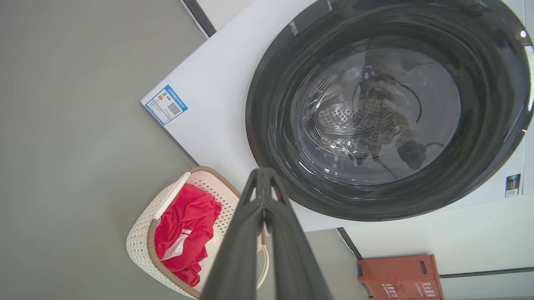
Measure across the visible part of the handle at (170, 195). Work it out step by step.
Real span: about 10.8 cm
Endpoints: (154, 218), (188, 171)
Span in pixels = sqrt((188 - 154)^2 + (218 - 171)^2) = 58 px
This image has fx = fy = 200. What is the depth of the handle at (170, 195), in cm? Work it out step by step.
Depth = focal length * real span / span in pixels = 200 * 10.8 / 58 = 37.2 cm
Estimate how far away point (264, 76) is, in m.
0.372
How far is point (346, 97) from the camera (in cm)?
42.4
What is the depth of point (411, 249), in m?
1.470
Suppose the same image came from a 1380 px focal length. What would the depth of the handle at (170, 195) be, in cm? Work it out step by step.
Depth = focal length * real span / span in pixels = 1380 * 10.8 / 58 = 257.0 cm
